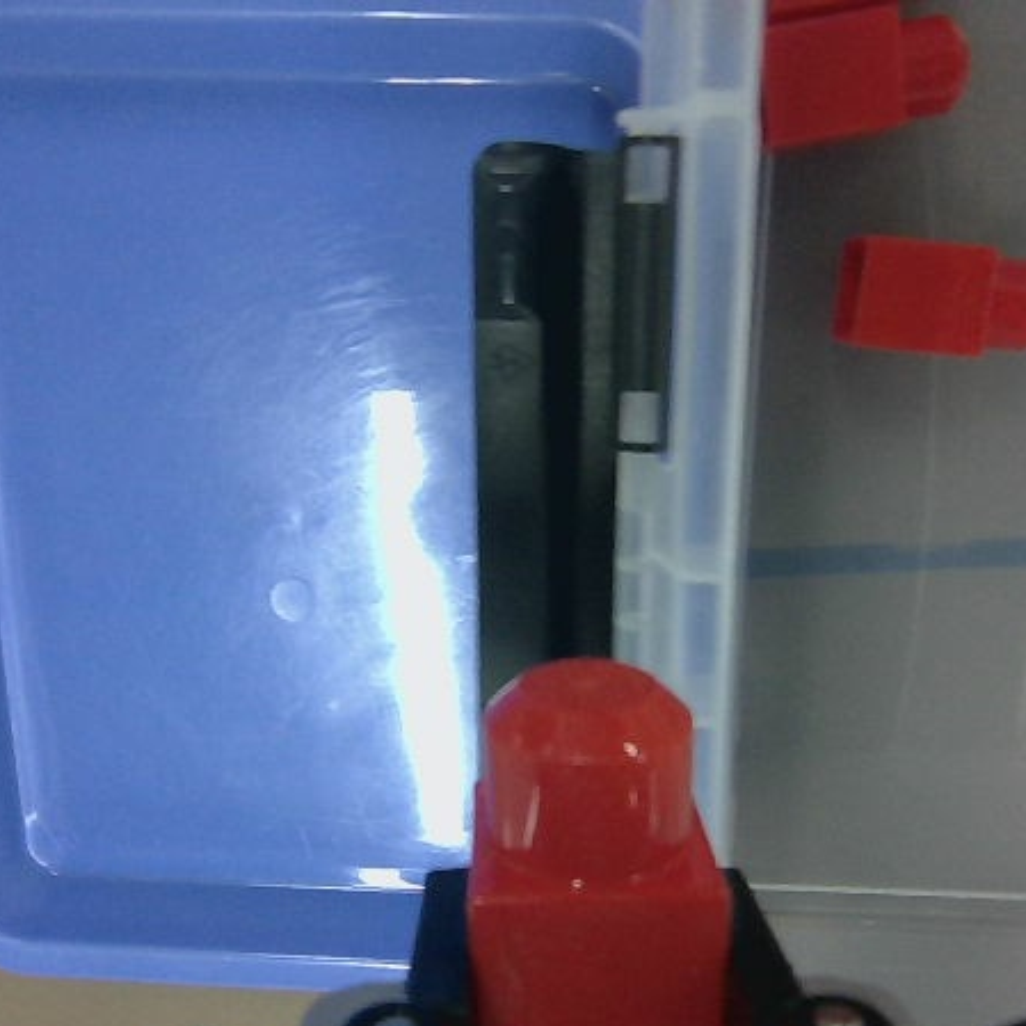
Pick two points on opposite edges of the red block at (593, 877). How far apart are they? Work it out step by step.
Physical size ≈ 3.1 cm
Edge pixels: (469, 877), (725, 877)
Size in the image = 725 - 469 = 256 px
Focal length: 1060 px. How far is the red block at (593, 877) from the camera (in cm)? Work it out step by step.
Distance from the camera = focal length × physical size / size in the image = 1060 × 3.1 / 256 = 12.8 cm
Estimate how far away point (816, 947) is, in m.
0.40
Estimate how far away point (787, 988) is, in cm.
11.8
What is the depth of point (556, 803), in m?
0.13
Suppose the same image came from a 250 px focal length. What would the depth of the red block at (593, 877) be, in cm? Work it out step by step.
Distance from the camera = focal length × physical size / size in the image = 250 × 3.1 / 256 = 3.0 cm
